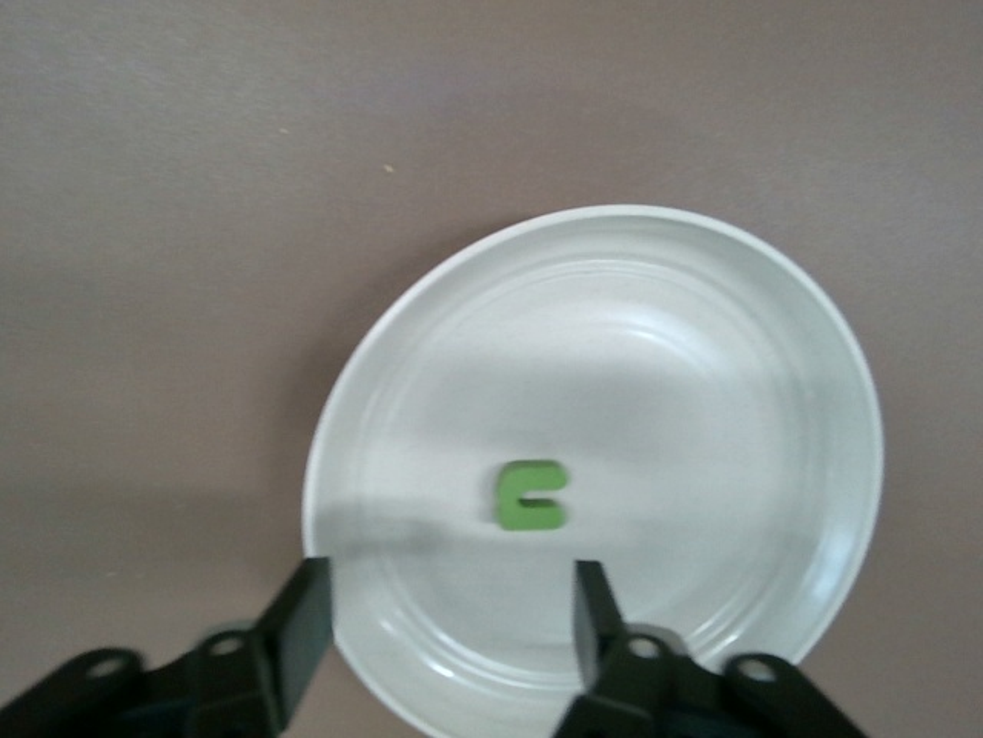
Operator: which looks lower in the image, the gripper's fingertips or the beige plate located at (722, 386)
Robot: the gripper's fingertips
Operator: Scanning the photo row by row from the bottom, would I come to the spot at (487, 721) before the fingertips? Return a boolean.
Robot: true
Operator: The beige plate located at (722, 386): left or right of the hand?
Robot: right
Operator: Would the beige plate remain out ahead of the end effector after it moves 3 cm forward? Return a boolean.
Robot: true
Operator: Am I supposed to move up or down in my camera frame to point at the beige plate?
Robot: up
